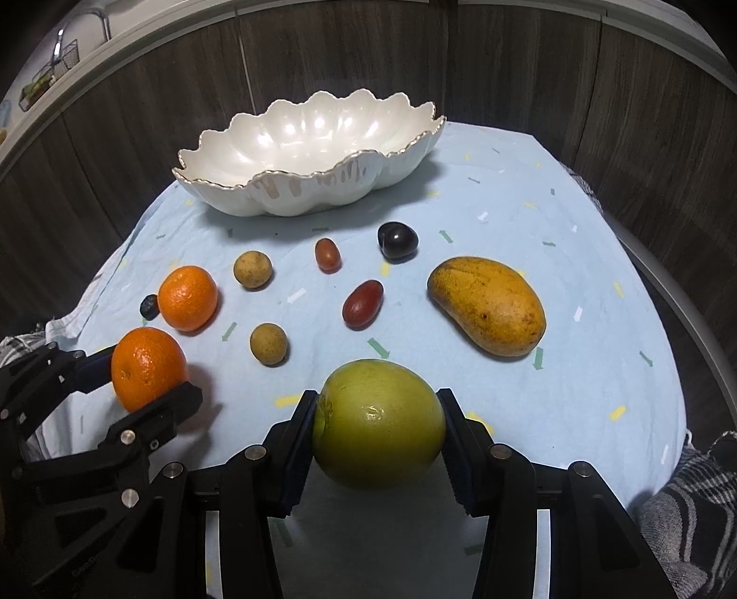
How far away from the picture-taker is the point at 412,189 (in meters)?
0.269

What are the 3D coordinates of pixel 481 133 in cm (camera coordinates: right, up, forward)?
(17.5, 26.7, 38.3)

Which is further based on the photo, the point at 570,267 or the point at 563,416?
the point at 570,267

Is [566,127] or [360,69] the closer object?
[566,127]

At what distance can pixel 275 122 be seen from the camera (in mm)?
343

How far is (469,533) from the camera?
9.2 cm

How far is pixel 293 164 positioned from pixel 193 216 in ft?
0.429

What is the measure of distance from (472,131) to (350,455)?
0.472m

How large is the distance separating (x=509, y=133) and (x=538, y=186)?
186 mm

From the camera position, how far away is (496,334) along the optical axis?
0.440ft

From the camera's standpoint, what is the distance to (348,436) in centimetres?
7.9

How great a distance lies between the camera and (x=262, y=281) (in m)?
0.193

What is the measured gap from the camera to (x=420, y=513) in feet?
0.332

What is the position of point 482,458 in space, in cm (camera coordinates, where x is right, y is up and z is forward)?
(3.2, -4.4, 6.9)

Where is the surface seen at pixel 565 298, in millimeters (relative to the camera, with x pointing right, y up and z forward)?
(138, 3, 171)

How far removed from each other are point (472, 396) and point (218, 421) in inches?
5.41

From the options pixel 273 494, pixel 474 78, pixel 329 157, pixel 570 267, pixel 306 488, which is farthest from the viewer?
pixel 474 78

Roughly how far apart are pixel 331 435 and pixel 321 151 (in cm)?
34.7

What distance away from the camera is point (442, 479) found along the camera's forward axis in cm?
11.1

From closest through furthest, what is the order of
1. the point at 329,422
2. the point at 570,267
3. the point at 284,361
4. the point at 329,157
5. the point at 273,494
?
1. the point at 273,494
2. the point at 329,422
3. the point at 284,361
4. the point at 570,267
5. the point at 329,157

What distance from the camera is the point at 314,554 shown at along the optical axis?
3.55 inches

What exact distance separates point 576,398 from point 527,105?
510 mm

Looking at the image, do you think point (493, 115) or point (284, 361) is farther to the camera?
point (493, 115)
